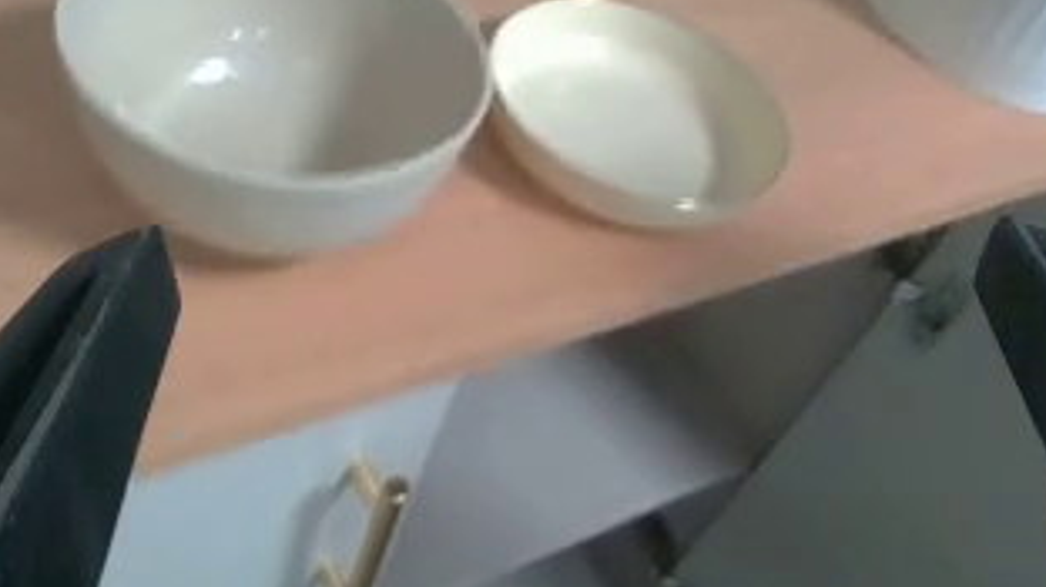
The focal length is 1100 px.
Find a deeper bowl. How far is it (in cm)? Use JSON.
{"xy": [273, 75], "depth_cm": 42.9}
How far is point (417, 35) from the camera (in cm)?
40.5
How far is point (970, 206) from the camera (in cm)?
53.8
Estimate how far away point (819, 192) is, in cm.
49.8
